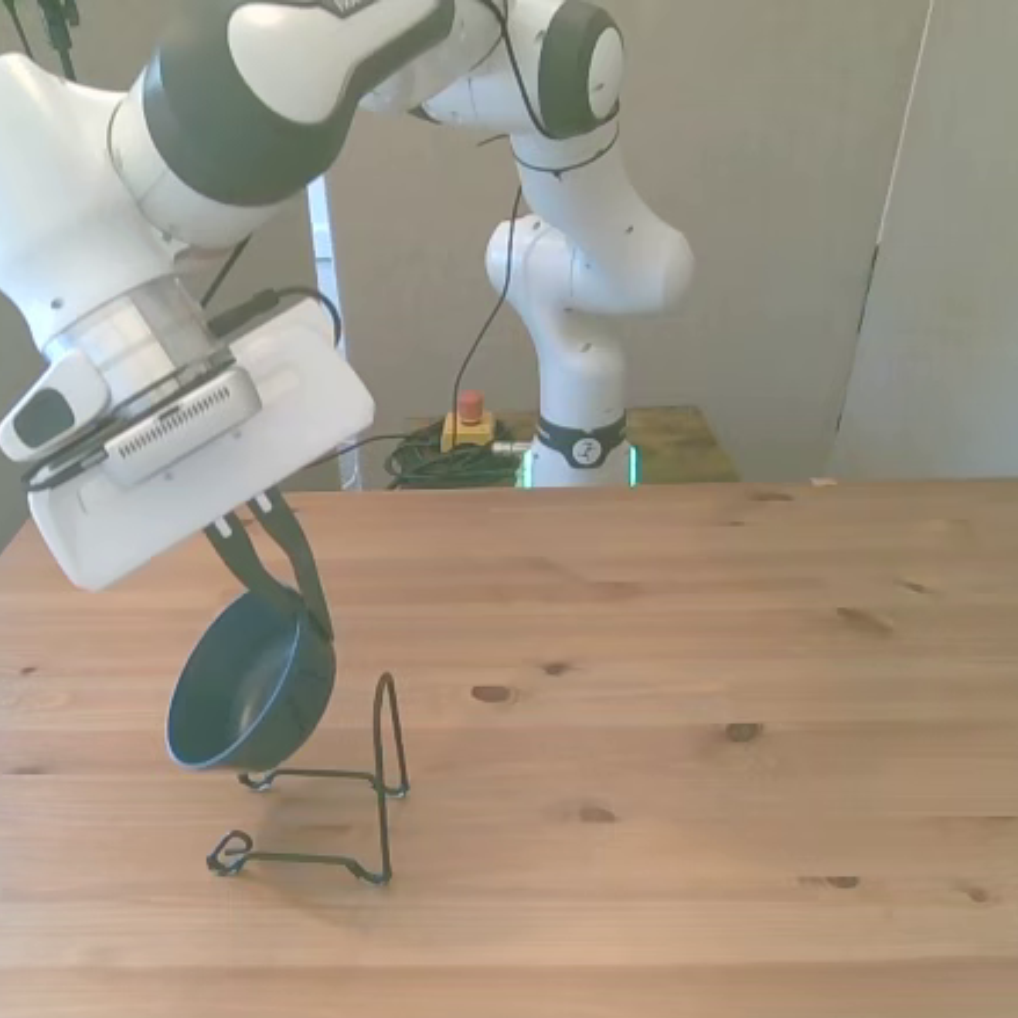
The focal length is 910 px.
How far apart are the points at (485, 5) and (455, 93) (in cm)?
11.9
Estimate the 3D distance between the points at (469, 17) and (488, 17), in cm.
2.6
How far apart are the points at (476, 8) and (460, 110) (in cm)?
14.1
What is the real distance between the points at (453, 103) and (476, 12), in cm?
13.6
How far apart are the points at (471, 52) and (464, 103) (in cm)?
11.0
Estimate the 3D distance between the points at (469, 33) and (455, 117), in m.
0.145
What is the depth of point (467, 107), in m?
0.791
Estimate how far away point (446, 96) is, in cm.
79.2
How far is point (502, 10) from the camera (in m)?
0.698
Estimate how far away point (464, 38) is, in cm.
67.0
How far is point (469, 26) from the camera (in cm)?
66.2
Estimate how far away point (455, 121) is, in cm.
82.0
